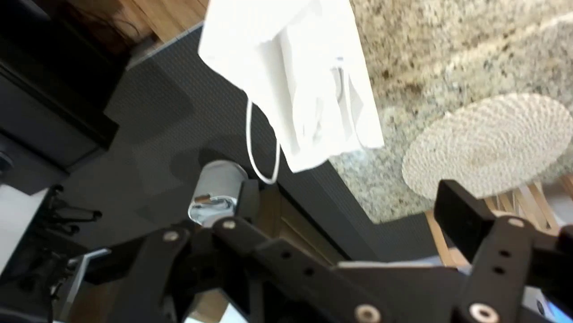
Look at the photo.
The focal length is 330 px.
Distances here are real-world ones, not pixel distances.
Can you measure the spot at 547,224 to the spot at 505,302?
4.1 ft

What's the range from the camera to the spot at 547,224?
3.4 ft

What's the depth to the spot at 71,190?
8.1 ft

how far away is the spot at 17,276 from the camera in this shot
7.3 ft

